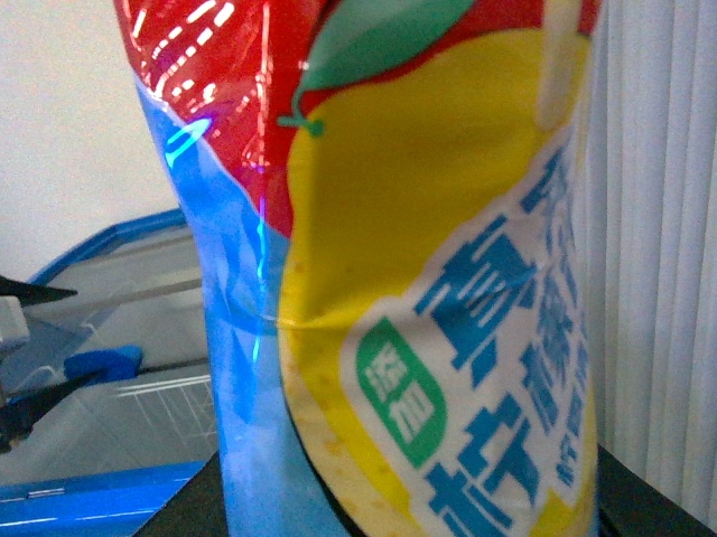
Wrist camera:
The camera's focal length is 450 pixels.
From where the picture was taken, the drink @ column 426, row 280 is about 6 cm away.
From where the picture was taken, the point at column 361, row 432 is about 6 cm away.
From where the picture was taken, the point at column 374, row 295 is about 6 cm away.
From where the picture was taken, the point at column 459, row 434 is about 6 cm away.
From where the picture was taken, the point at column 469, row 293 is about 6 cm away.
From where the picture was taken, the point at column 518, row 92 is about 6 cm away.
Between the point at column 518, row 92 and the point at column 374, row 295, the distance is 3 cm.
From the lens, the point at column 646, row 66 is about 42 cm away.
